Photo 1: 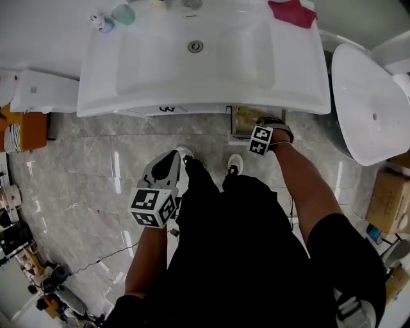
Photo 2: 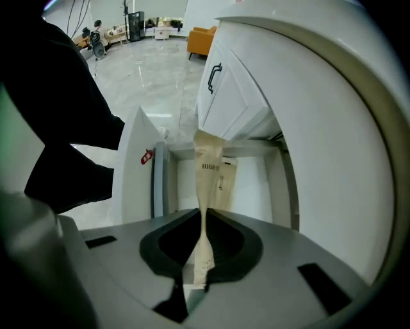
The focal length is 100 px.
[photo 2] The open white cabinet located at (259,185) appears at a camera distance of 195 millimetres.
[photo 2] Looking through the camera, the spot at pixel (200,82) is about 1069 millimetres away.
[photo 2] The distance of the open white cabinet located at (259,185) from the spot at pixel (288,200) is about 68 millimetres.
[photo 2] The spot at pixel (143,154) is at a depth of 112 millimetres.
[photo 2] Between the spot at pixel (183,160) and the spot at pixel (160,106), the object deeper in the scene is the spot at pixel (160,106).
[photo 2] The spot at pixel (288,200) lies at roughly 137 millimetres from the camera.
